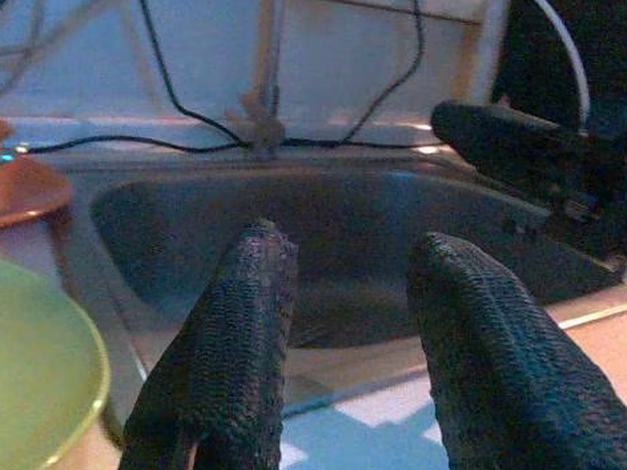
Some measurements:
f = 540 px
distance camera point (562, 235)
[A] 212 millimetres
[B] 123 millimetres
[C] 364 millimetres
A

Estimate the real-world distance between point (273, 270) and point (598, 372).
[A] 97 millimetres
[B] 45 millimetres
B

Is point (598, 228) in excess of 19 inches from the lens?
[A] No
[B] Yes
A

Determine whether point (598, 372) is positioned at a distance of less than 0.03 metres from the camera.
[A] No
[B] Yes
A

